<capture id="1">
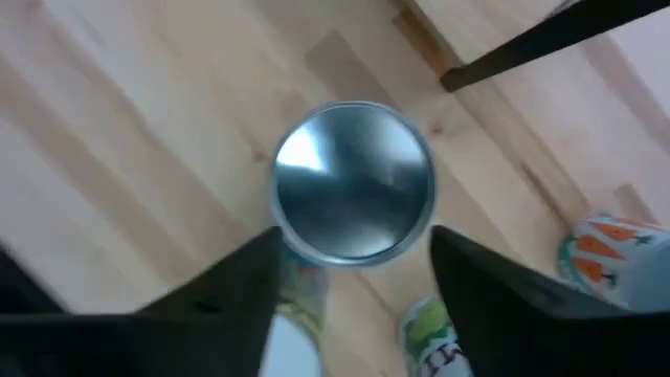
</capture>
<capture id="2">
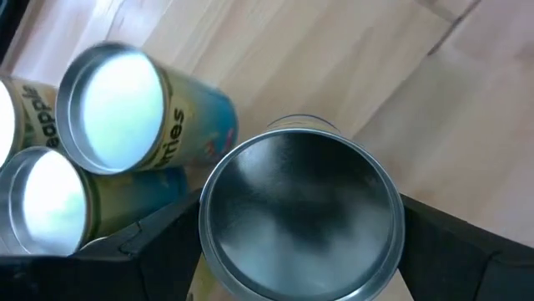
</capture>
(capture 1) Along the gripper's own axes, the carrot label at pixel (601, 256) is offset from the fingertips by 144 mm to the right, 50 mm down and 72 mm forward.
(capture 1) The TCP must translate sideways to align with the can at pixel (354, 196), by 1 mm to the left.
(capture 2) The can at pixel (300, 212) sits 18 mm from the gripper's fingertips.
